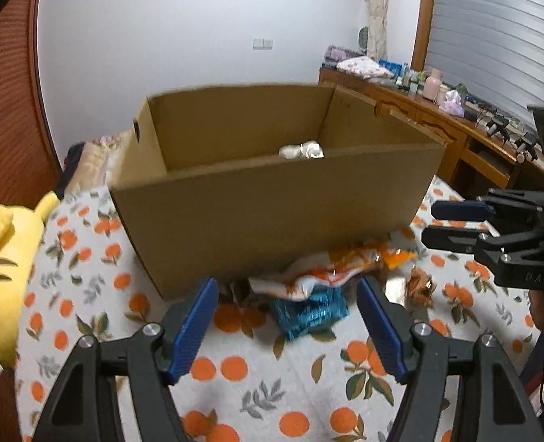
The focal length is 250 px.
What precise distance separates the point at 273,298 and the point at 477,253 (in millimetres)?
168

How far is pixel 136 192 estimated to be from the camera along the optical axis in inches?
4.88

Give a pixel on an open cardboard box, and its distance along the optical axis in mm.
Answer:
[275, 206], 172 mm

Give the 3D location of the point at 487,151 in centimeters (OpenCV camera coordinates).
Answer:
(119.4, -38.8, 93.3)

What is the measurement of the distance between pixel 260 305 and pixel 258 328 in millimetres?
23

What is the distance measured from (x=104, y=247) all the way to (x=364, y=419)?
308 millimetres

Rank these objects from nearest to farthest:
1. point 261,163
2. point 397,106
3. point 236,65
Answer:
point 261,163 → point 397,106 → point 236,65

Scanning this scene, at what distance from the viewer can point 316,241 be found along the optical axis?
22.3cm

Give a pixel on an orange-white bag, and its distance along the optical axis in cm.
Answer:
(331, 270), 20.8 cm

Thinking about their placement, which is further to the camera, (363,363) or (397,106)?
(397,106)

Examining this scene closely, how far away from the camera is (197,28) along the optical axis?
1.404 m

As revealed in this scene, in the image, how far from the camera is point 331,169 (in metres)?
0.166

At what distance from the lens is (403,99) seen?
4.201ft

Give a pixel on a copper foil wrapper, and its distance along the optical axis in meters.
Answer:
(421, 284), 0.197 meters

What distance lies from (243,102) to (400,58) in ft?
6.632

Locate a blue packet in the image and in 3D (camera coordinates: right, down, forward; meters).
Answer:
(311,310), at (0.030, 0.072, 0.186)

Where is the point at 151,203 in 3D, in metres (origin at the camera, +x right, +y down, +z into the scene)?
(-0.071, -0.010, 0.133)

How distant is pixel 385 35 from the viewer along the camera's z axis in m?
1.503

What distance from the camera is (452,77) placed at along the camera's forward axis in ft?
3.969

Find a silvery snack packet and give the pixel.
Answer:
[303,150]

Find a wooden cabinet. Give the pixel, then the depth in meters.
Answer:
(451, 130), 1.035 meters

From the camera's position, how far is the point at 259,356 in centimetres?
17.1

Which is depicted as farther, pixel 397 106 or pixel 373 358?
pixel 397 106
